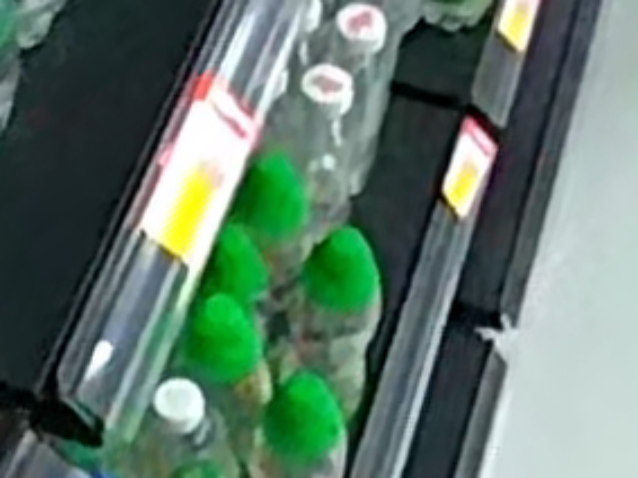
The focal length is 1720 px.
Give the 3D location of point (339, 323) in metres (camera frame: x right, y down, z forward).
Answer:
(0.013, 0.057, 1.180)

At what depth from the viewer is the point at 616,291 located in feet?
6.703

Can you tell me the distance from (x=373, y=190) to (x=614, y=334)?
2.316 feet

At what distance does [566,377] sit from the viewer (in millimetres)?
2010

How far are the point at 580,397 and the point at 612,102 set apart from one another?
0.341 meters

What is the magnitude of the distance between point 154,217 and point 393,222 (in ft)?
2.194

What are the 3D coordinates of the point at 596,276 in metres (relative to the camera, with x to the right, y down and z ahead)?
(0.318, 0.042, 2.027)

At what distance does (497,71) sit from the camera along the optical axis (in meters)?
1.534

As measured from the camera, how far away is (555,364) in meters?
1.996

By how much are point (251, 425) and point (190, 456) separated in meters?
0.052

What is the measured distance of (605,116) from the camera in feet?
6.595

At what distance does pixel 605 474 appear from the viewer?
2044 millimetres

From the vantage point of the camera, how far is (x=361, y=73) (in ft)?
4.379

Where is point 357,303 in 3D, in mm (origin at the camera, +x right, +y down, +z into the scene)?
(25, 43, 1177)

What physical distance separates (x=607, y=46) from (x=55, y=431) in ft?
4.732

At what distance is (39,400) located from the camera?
68.3 centimetres

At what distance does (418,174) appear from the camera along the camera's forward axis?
1419 mm
